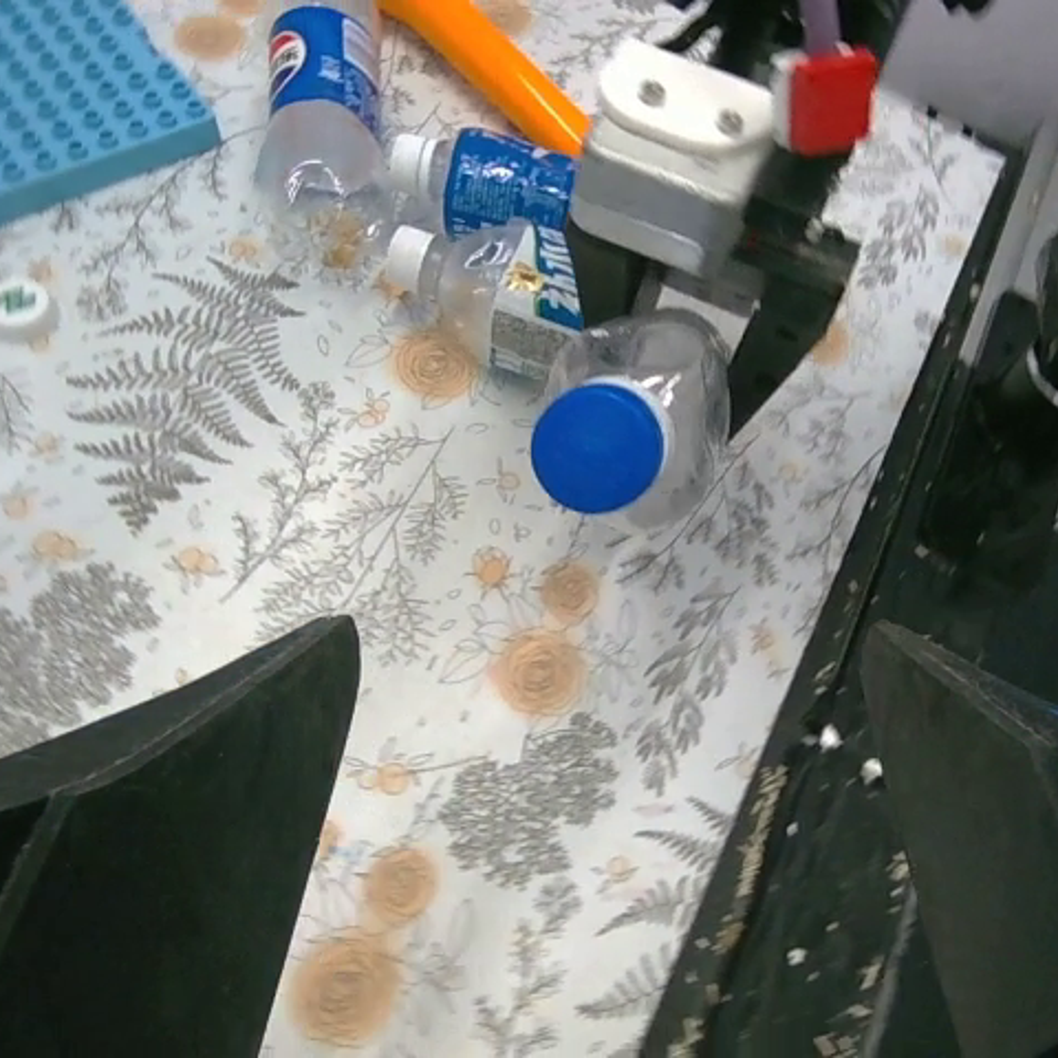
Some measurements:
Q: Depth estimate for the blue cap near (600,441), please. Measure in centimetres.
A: 19.8 centimetres
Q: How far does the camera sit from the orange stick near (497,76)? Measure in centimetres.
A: 50.9 centimetres
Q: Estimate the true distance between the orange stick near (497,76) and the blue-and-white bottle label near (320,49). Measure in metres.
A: 0.107 metres
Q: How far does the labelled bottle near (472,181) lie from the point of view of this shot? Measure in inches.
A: 17.1 inches
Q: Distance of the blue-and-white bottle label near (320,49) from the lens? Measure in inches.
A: 17.4 inches
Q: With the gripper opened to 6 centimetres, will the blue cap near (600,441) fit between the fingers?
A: yes
